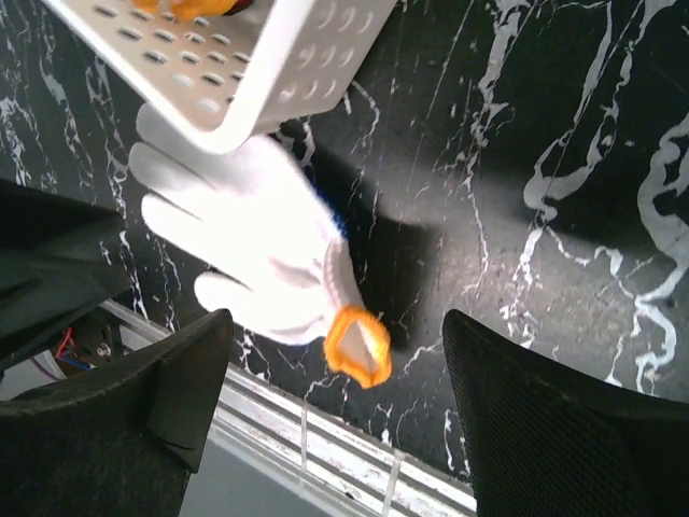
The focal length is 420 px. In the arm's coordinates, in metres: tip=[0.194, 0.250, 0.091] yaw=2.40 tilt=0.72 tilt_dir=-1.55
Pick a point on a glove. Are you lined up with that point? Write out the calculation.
Glove: pixel (242, 210)
Where the gripper would land if lowered straight down: (420, 254)
Error right in the image ≈ -0.111 m
Error up in the image ≈ 0.009 m
Image right, in the arm's axes = (cos(yaw), sin(yaw)) = (cos(2.40), sin(2.40)) = (-0.737, 0.675)
Image up, in the arm's axes = (-sin(yaw), cos(yaw)) = (-0.675, -0.737)
Move = error right × image right + error up × image up = -0.111 × (-0.737, 0.675) + 0.009 × (-0.675, -0.737) = (0.076, -0.082) m
New position = tip + move = (0.194, 0.250) + (0.076, -0.082) = (0.270, 0.168) m
Length of the move = √(0.076² + (-0.082)²) = 0.112 m
Lined up (within 0.02 m)? 0.112 ≥ 0.02, so no
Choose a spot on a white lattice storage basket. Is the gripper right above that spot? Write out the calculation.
White lattice storage basket: pixel (226, 78)
Where the gripper would land if lowered straight down: (420, 254)
Error right in the image ≈ -0.069 m
Error up in the image ≈ 0.080 m
Image right, in the arm's axes = (cos(yaw), sin(yaw)) = (cos(2.40), sin(2.40)) = (-0.737, 0.675)
Image up, in the arm's axes = (-sin(yaw), cos(yaw)) = (-0.675, -0.737)
Move = error right × image right + error up × image up = -0.069 × (-0.737, 0.675) + 0.080 × (-0.675, -0.737) = (-0.003, -0.106) m
New position = tip + move = (0.194, 0.250) + (-0.003, -0.106) = (0.191, 0.144) m
Length of the move = √((-0.003)² + (-0.106)²) = 0.106 m
Lined up (within 0.02 m)? 0.106 ≥ 0.02, so no
